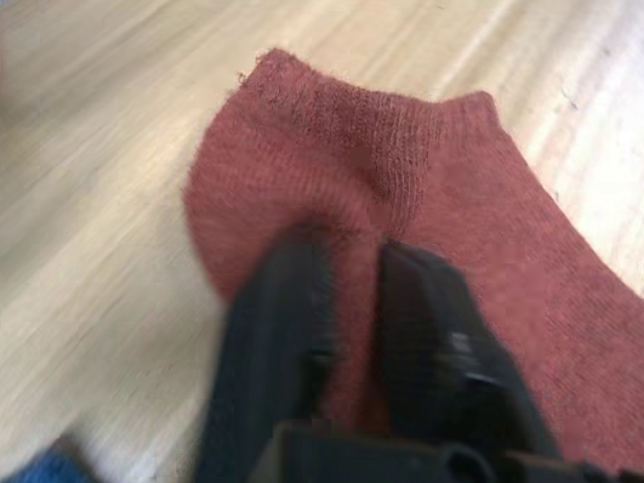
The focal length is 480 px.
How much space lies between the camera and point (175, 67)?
0.133 metres

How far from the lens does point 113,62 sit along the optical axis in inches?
5.19

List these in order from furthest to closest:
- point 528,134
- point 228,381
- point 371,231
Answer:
1. point 528,134
2. point 371,231
3. point 228,381

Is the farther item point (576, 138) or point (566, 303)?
point (576, 138)

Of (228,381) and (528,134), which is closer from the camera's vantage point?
(228,381)

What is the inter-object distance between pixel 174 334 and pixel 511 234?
79 mm

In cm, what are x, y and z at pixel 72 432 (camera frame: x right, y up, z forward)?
(-4.9, -3.7, 9.3)

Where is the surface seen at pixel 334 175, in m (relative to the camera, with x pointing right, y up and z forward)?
(0.003, 0.015, 0.106)

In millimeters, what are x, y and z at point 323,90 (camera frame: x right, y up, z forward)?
(0, 36, 113)

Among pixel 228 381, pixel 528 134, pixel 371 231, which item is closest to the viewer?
pixel 228 381

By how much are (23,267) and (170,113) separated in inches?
2.06

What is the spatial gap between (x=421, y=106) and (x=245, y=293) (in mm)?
67

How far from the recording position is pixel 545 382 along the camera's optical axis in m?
0.096

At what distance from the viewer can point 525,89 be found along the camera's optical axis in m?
0.150

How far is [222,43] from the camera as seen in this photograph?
0.140 metres

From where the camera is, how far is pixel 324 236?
94 mm

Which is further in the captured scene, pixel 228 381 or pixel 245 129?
pixel 245 129

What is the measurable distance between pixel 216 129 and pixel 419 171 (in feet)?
0.156

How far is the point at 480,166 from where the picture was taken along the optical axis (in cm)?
11.6

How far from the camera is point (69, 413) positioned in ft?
0.311

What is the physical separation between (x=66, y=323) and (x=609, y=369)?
0.374 feet

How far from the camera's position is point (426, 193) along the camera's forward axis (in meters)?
0.107
